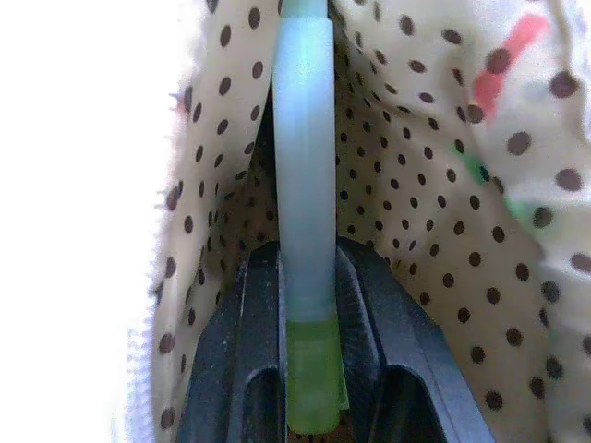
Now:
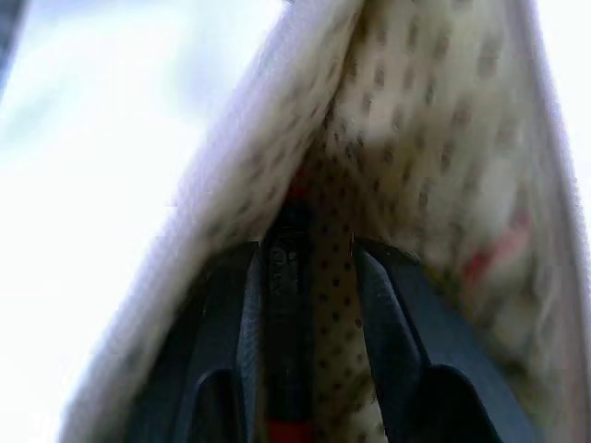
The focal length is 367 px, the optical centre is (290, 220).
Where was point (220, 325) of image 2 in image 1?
on the gripper
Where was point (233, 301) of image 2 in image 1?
on the gripper
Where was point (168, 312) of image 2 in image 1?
on the gripper
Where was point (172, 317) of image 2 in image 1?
on the gripper
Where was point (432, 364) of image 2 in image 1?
on the gripper
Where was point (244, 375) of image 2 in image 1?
on the gripper
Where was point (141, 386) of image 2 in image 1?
on the gripper
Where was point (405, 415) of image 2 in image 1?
on the gripper
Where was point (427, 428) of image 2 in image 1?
on the gripper
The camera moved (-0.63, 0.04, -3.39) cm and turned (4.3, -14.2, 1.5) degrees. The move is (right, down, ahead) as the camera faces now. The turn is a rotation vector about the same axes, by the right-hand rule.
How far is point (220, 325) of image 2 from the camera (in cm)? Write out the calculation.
Same point in image 1: it moves with the camera, so can't triangulate
Estimated depth: about 6.3 cm
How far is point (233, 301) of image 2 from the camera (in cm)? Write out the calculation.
Same point in image 1: it moves with the camera, so can't triangulate
Estimated depth: about 6.7 cm
